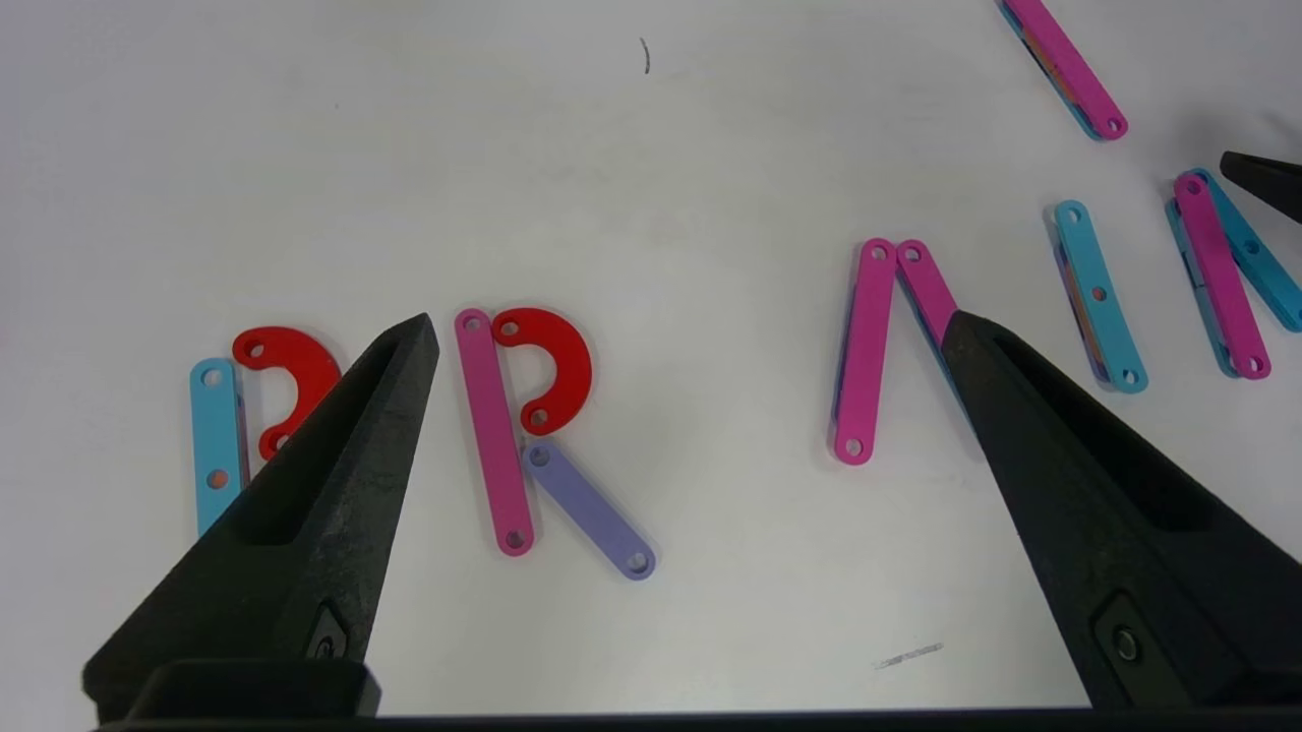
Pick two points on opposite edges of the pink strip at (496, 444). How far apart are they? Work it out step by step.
Real size: about 13.1 cm
Edges: (470, 310), (518, 555)
Size in pixels = sqrt((518 - 470)^2 + (555 - 310)^2) = 250 px
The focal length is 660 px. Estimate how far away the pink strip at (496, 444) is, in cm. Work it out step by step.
Depth = focal length * real size / size in pixels = 660 * 13.1 / 250 = 34.6 cm
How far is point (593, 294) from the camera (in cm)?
36.7
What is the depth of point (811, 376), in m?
0.363
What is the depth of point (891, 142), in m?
0.416
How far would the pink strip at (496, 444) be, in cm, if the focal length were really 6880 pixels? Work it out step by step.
Depth = focal length * real size / size in pixels = 6880 * 13.1 / 250 = 360.5 cm
